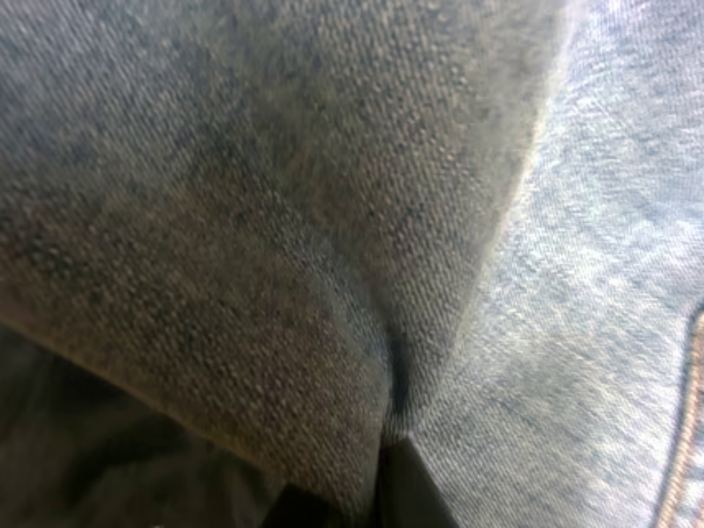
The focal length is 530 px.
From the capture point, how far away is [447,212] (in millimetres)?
124

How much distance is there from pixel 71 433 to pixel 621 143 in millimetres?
151

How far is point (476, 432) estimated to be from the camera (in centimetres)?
13.1

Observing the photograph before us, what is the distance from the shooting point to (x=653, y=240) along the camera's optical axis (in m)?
0.145

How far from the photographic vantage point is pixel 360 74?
119mm

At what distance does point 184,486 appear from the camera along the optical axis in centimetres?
11.8

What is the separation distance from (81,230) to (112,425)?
43 mm

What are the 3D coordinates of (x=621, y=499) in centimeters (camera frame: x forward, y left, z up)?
(14.3, -7.3, -6.4)

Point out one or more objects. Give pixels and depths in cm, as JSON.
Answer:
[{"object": "denim", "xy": [248, 179], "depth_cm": 11.5}]

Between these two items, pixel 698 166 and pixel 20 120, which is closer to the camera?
pixel 20 120

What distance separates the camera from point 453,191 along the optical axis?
0.410ft

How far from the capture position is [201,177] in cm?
11.2

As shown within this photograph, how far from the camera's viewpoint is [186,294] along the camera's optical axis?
0.107 metres

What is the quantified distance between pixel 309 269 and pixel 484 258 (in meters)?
0.045

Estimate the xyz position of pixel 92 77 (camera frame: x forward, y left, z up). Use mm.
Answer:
(106, 52, 37)

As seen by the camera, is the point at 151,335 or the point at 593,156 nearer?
the point at 151,335

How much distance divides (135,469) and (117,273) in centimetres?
4.5
